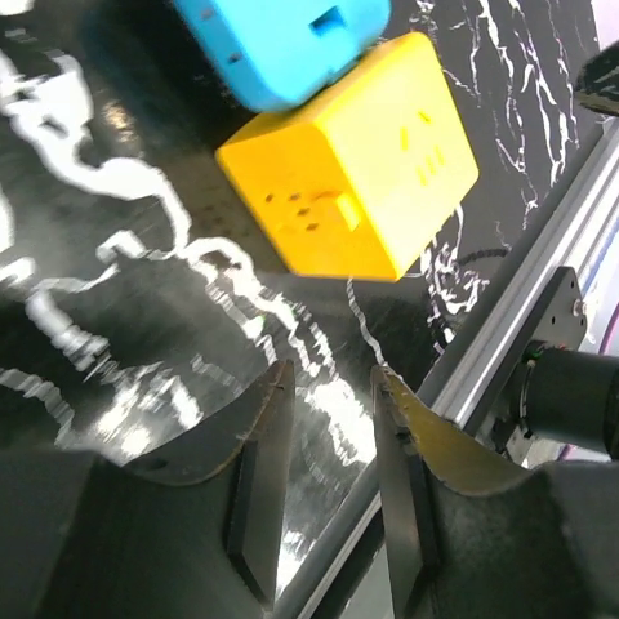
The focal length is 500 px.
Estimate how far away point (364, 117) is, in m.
0.15
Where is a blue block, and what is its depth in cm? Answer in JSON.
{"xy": [276, 50], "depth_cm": 14.1}
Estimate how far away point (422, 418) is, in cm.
10.2
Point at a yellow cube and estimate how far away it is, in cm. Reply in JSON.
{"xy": [351, 179], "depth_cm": 14.7}
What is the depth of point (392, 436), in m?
0.11
